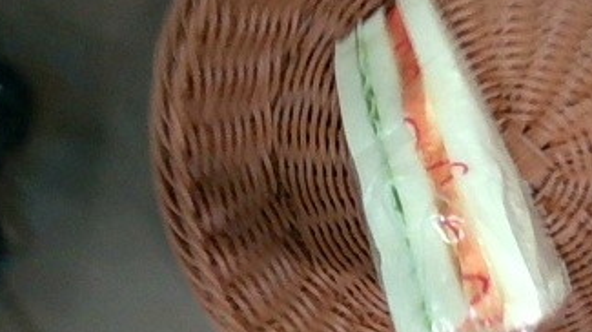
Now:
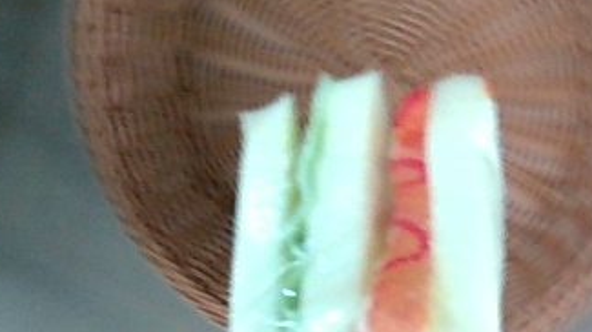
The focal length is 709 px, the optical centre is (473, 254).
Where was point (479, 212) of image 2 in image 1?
moved
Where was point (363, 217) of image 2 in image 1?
moved
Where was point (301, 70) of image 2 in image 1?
hidden
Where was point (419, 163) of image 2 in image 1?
moved
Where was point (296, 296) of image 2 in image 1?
moved
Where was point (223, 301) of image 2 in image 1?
out of view
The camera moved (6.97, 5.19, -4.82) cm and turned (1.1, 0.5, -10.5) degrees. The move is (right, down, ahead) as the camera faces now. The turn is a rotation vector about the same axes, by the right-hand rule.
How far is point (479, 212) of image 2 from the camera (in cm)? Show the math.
In image 1: it moved, so can't triangulate
Depth: about 11.9 cm
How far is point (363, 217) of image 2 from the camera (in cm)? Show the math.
In image 1: it moved, so can't triangulate
Depth: about 11.7 cm
